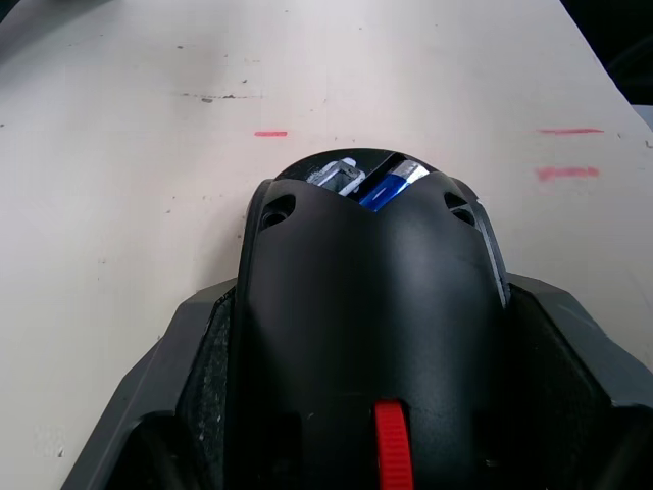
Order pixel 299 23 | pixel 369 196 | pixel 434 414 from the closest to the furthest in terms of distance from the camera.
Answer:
pixel 434 414
pixel 369 196
pixel 299 23

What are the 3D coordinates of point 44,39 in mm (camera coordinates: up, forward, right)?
(92, 175, -125)

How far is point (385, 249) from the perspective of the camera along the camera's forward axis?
0.084 metres

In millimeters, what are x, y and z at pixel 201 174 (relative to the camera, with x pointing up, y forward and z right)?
(24, 130, -41)

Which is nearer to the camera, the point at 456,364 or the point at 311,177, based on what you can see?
the point at 456,364

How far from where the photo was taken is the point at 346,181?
102mm

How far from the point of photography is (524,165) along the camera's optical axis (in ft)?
0.433

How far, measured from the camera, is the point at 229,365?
76mm

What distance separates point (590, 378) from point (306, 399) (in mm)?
44

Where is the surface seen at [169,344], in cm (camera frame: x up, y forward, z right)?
(-1.6, 6.8, -2.7)

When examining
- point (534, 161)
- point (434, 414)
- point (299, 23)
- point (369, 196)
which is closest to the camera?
point (434, 414)

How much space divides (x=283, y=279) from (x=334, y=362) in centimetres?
2.0

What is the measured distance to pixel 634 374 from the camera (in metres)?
0.061

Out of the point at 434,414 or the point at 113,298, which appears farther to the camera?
the point at 113,298

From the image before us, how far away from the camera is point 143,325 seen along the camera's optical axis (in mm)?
100

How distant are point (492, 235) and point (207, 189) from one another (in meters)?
0.084

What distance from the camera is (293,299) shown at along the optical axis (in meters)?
0.078

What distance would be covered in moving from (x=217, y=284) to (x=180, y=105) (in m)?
0.088

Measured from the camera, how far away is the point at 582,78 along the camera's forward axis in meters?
0.161

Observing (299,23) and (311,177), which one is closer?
(311,177)

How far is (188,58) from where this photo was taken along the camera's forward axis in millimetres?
168

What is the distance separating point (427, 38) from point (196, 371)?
6.65 inches

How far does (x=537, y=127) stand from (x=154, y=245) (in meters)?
0.134
